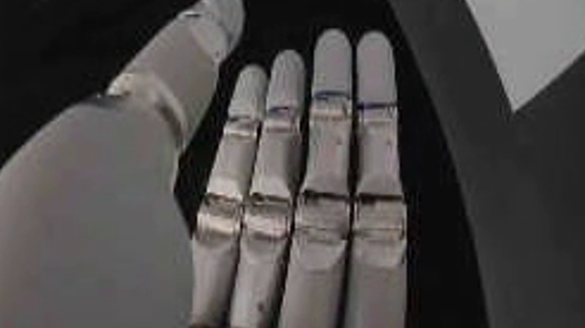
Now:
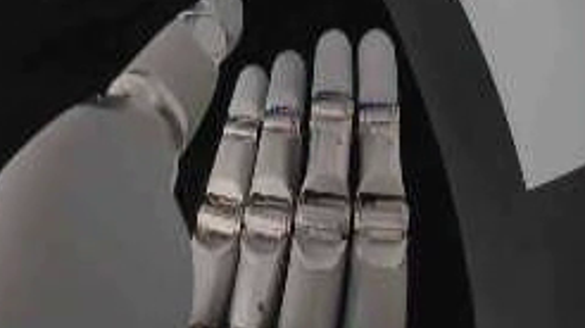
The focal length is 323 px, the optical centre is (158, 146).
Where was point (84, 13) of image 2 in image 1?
[82, 10]
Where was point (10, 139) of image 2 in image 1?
[13, 139]
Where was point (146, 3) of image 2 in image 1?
out of view
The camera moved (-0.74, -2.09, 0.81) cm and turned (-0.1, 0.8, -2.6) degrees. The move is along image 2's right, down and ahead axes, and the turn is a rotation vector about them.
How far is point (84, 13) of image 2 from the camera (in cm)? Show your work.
Same point in image 1: (82, 10)
Lens distortion: too large to triangulate
Estimated depth ≈ 86.2 cm
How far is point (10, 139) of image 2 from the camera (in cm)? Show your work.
Same point in image 1: (13, 139)
Lens distortion: too large to triangulate
Estimated depth ≈ 90.5 cm
